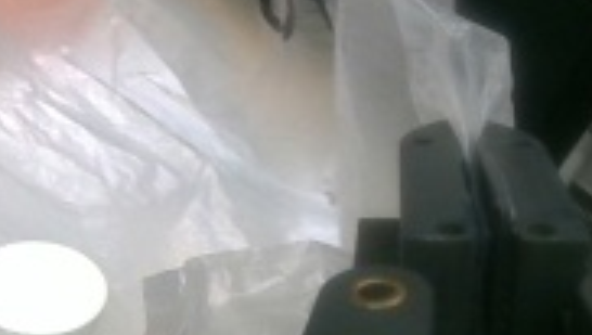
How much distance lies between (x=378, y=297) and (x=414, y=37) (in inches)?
2.58

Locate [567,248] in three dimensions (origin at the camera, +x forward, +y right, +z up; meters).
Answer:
(0.073, 0.029, -0.009)

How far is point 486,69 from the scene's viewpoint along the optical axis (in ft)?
0.399

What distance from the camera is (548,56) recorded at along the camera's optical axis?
165.3 cm

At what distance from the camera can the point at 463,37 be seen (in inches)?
4.83

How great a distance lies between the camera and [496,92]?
0.119 m

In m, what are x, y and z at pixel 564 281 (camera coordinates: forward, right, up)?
(0.074, 0.029, -0.012)

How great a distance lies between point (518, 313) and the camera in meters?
0.076

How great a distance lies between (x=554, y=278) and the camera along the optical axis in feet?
0.242

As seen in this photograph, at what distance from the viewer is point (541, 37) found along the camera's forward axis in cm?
167.0

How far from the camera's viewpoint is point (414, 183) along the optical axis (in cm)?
9.2

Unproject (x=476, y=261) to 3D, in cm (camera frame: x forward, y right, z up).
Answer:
(8.0, 2.1, -1.1)

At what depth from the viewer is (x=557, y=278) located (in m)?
0.074
